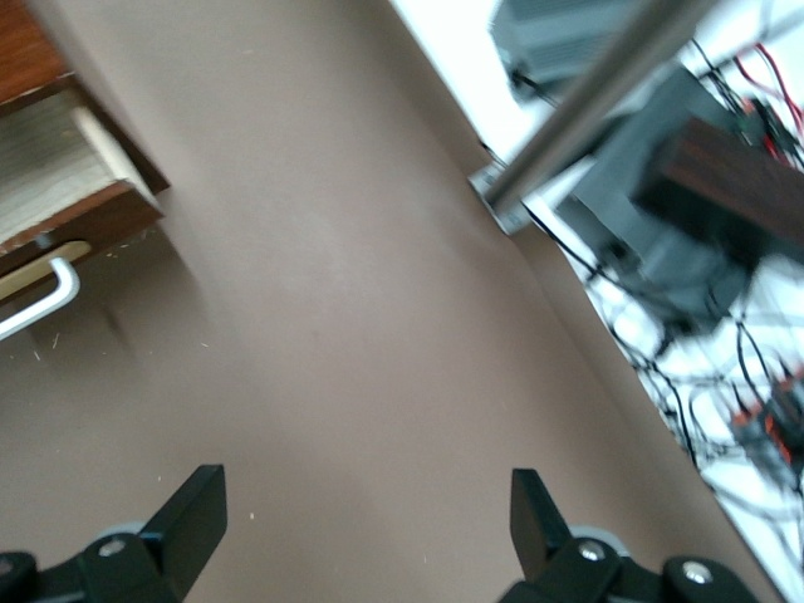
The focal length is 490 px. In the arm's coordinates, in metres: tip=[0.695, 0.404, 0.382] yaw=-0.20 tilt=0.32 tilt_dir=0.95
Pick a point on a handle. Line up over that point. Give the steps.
Handle: pixel (68, 285)
Going straight down, the gripper lands at: (347, 418)
Gap right in the image ≈ -0.220 m
Gap up in the image ≈ 0.115 m
Image right, in the arm's axes = (cos(yaw), sin(yaw)) = (cos(-0.20), sin(-0.20)) = (0.980, -0.199)
Image up, in the arm's axes = (-sin(yaw), cos(yaw)) = (0.199, 0.980)
Move = gap right * image right + gap up * image up = -0.220 * (0.980, -0.199) + 0.115 * (0.199, 0.980) = (-0.193, 0.156) m
Goal = tip + move = (0.695, 0.404) + (-0.193, 0.156) = (0.502, 0.560) m
Distance to move = sqrt((-0.193)^2 + 0.156^2) = 0.248 m
Lined up to begin with (within 0.02 m)? 0.248 >= 0.02, so no
